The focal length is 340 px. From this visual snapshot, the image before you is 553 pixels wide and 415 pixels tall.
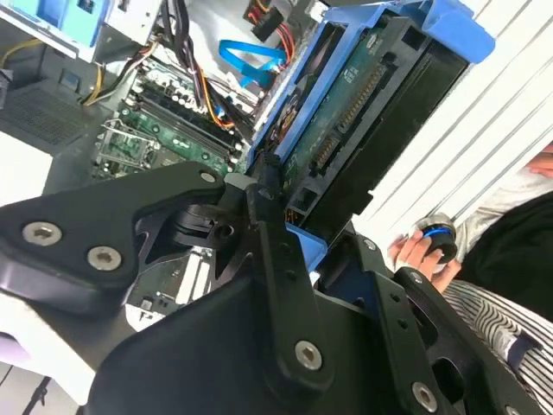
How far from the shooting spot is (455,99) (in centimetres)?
45.9

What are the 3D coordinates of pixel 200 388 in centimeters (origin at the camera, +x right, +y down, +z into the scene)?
(-1.3, 3.2, 6.0)

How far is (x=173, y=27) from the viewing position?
326mm

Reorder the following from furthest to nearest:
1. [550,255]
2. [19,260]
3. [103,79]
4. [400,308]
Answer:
1. [550,255]
2. [103,79]
3. [400,308]
4. [19,260]

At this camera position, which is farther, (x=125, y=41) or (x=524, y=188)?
(x=524, y=188)

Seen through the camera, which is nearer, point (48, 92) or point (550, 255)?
point (48, 92)

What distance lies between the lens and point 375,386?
7.5cm

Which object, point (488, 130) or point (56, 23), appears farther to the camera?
point (488, 130)

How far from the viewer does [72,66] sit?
42.8cm

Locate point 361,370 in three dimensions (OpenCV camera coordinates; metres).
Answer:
(0.020, 0.038, 0.077)

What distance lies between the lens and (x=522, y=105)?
0.460 m

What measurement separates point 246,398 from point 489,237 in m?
0.899

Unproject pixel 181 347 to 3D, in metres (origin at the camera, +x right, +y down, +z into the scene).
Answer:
(-0.018, 0.027, 0.065)

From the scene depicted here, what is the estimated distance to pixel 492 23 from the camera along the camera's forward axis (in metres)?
0.416

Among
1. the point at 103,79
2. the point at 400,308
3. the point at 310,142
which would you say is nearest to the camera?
the point at 400,308

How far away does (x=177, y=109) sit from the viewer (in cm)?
43.1

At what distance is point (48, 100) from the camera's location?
398 mm

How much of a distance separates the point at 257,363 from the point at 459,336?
67 millimetres

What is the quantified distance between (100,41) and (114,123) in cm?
18.2

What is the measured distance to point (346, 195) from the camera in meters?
0.125

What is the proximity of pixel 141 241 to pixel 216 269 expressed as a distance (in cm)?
2.8

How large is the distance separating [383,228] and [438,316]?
0.475m
